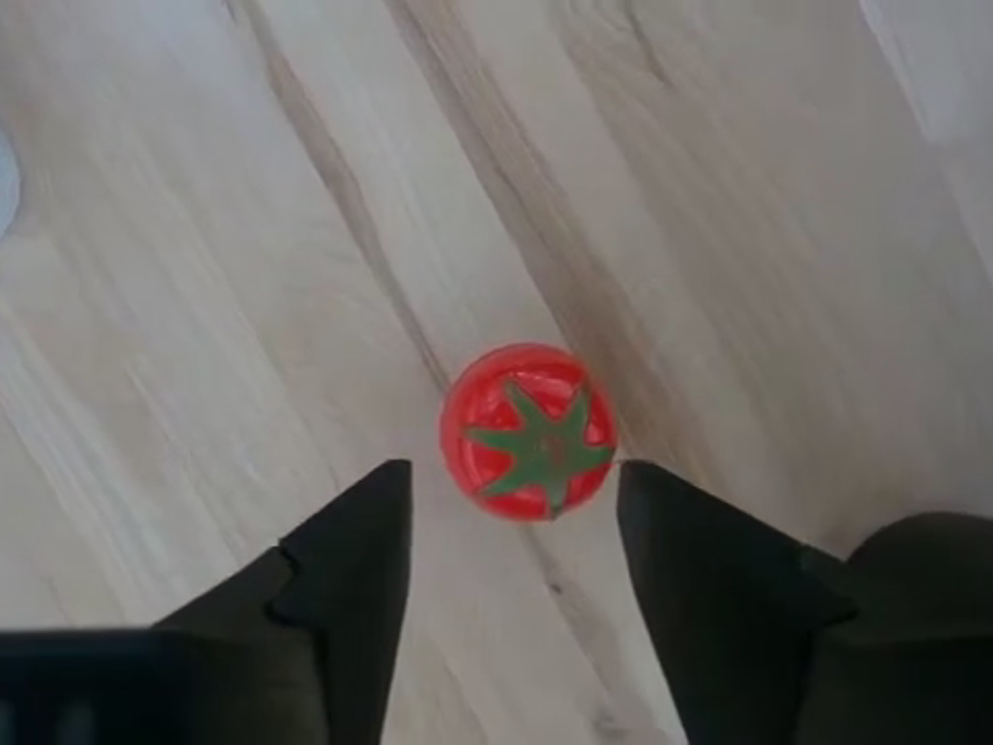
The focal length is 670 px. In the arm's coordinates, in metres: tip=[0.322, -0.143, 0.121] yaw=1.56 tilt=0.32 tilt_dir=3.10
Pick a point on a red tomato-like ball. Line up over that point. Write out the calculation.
Red tomato-like ball: at (528, 431)
Going straight down, the gripper lands at: (495, 437)
Offset right in the picture ≈ 0.010 m
Offset up in the picture ≈ 0.001 m
Picture right, in the arm's axes = (cos(yaw), sin(yaw)) = (cos(1.56), sin(1.56)) = (0.011, 1.000)
Picture up, in the arm's axes = (-sin(yaw), cos(yaw)) = (-1.000, 0.011)
Move = offset right × picture right + offset up × picture up = 0.010 × (0.011, 1.000) + 0.001 × (-1.000, 0.011) = (-0.001, 0.010) m
Goal = tip + move = (0.322, -0.143) + (-0.001, 0.010) = (0.321, -0.133) m
Length of the move = √((-0.001)² + 0.010²) = 0.010 m
Lined up before moving (within 0.02 m)? 0.010 < 0.02, so yes
